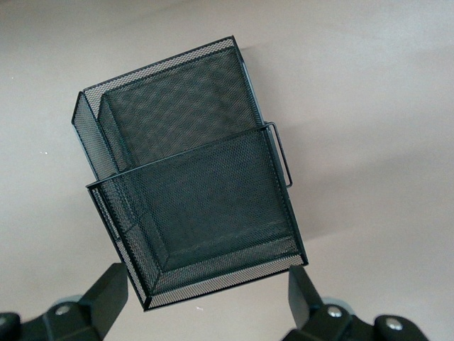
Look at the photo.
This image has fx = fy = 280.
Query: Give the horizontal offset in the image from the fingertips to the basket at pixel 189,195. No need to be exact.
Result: Should be 6 cm to the left.
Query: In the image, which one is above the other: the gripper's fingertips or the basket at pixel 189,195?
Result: In the image, the basket at pixel 189,195 is above the gripper's fingertips.
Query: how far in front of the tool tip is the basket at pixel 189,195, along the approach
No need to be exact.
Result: The basket at pixel 189,195 is 34 cm ahead.
